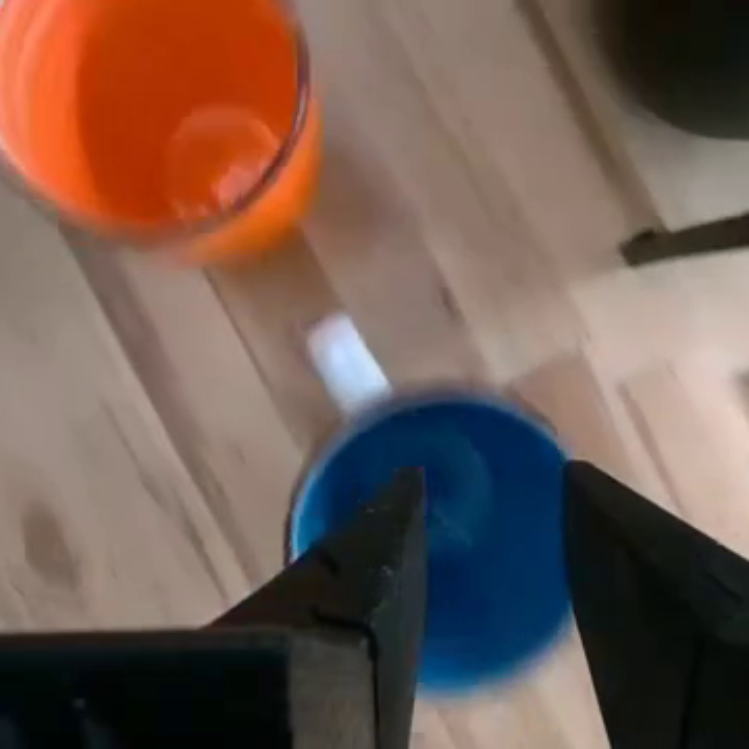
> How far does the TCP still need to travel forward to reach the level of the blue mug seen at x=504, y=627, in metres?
About 0.076 m.
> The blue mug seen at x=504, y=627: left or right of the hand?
Right.
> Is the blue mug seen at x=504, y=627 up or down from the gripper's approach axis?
Down.
